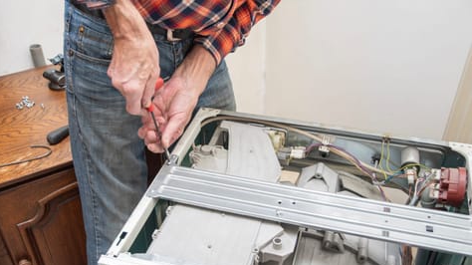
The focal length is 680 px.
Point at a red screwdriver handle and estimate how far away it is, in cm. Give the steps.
Pixel: (157, 87)
Edge pixels: (149, 112), (161, 78)
Size in the image = √((161 − 149)² + (112 − 78)²) = 36 px
Real size ≈ 7.4 cm
Depth = focal length × real size / size in the image = 680 × 7.4 / 36 = 139.8 cm
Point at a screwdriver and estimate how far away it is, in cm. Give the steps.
Pixel: (155, 124)
Edge pixels: (156, 80), (168, 161)
Size in the image = √((168 − 156)² + (161 − 80)²) = 82 px
Real size ≈ 17.0 cm
Depth = focal length × real size / size in the image = 680 × 17.0 / 82 = 141.0 cm
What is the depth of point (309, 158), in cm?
160.1
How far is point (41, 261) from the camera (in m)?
1.856
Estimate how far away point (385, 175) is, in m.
1.501
